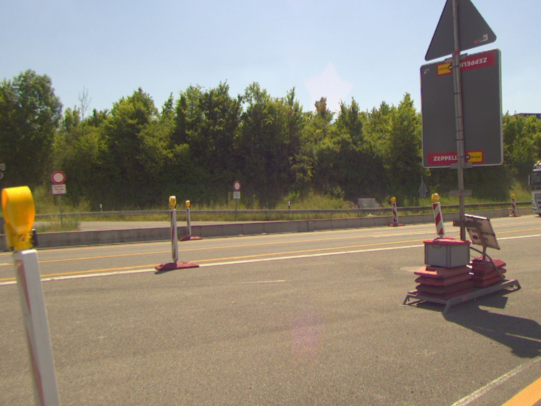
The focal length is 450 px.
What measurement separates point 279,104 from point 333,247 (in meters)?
31.1

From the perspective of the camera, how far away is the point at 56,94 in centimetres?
4213

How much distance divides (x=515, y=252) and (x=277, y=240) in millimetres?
7588

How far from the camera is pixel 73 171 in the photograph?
1611 inches

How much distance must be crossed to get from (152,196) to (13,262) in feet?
92.2

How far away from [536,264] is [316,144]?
1358 inches

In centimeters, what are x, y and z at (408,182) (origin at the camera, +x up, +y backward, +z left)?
(199, -4488, -1391)

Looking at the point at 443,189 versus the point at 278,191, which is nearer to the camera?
the point at 278,191

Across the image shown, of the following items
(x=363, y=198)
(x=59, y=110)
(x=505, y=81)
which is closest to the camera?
(x=505, y=81)

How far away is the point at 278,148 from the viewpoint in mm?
43513

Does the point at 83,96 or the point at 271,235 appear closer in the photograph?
the point at 271,235

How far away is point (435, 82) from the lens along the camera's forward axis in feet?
22.8

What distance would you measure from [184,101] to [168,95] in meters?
7.35

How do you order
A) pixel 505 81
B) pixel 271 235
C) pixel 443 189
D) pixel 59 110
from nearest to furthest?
pixel 505 81 → pixel 271 235 → pixel 59 110 → pixel 443 189

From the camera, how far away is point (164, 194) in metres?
39.7

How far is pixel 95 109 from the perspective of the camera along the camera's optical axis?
49.6 m

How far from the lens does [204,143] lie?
139 ft

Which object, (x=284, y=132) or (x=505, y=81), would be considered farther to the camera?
(x=284, y=132)

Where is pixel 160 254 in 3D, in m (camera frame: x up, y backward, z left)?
(-1.34, -12.50, 3.00)

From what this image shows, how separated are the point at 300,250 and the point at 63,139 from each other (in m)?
38.0

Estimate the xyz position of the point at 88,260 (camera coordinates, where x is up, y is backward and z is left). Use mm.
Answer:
(-1398, -11771, 4668)

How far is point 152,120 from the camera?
43961 mm

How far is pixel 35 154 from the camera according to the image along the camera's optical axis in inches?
1644
